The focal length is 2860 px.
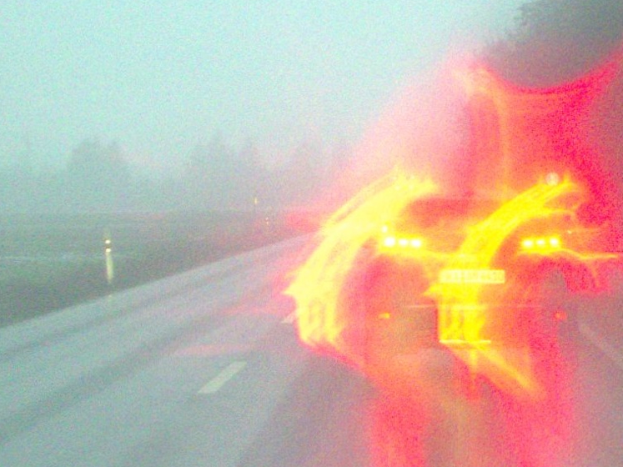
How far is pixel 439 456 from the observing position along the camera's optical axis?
22.0m

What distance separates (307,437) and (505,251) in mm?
2084

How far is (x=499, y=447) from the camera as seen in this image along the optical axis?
2205 centimetres

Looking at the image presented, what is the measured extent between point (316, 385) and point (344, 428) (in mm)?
390

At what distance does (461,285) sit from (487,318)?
0.33 m

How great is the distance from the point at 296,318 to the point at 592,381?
7.67ft

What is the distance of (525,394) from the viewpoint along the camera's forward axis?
72.9 feet

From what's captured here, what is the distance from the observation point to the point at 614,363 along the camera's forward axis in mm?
22075

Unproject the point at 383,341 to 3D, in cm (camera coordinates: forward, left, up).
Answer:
(2212, -55, -83)

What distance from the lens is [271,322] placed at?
22267 millimetres

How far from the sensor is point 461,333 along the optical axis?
2205 centimetres

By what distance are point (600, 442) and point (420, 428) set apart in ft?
4.56

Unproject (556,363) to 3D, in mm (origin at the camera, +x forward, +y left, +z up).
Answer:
(22065, -1897, -997)

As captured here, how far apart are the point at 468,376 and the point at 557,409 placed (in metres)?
0.77

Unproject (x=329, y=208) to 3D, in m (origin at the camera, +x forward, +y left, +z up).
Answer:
(22.15, -0.14, 0.19)

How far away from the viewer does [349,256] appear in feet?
72.8

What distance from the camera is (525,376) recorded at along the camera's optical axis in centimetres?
2219

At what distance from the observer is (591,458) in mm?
21993
